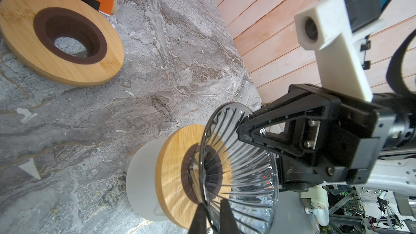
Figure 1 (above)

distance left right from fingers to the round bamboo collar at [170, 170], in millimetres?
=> 35 millimeters to the left
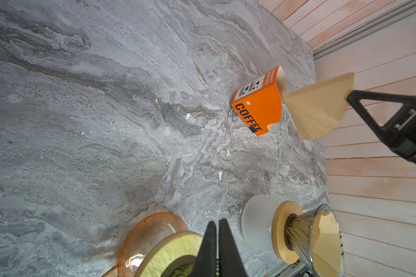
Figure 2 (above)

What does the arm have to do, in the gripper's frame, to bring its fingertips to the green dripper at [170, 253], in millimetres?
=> 48 millimeters to the left, 92 millimeters down, 41 millimeters forward
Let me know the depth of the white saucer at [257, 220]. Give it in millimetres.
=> ~323 millimeters
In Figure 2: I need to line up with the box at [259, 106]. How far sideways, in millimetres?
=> 92 millimeters to the right
